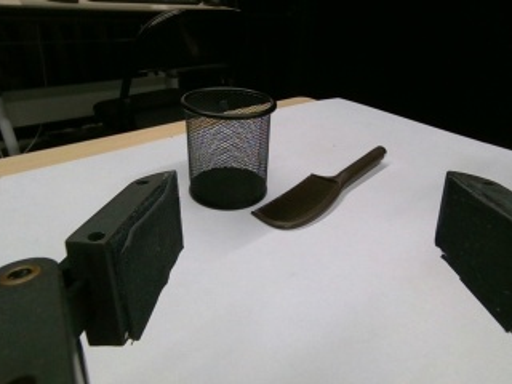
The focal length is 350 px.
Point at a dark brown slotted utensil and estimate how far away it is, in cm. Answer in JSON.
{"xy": [296, 208], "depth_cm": 34.8}
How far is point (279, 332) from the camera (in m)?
0.229
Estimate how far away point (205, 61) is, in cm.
117.0
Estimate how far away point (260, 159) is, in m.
0.337
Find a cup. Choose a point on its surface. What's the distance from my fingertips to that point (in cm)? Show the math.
Where the fingertips would meet: pixel (318, 198), depth ~ 11.2 cm
Cup: pixel (216, 144), depth ~ 31.0 cm
Ahead = object depth - fingertip depth = 31.0 - 11.2 = 19.8 cm
Right of the fingertips ~ -7.3 cm
Down from the fingertips ~ -4.4 cm
Total distance = sqrt(ahead**2 + right**2 + down**2) = sqrt(19.8**2 + (-7.3)**2 + (-4.4)**2) = 21.6 cm
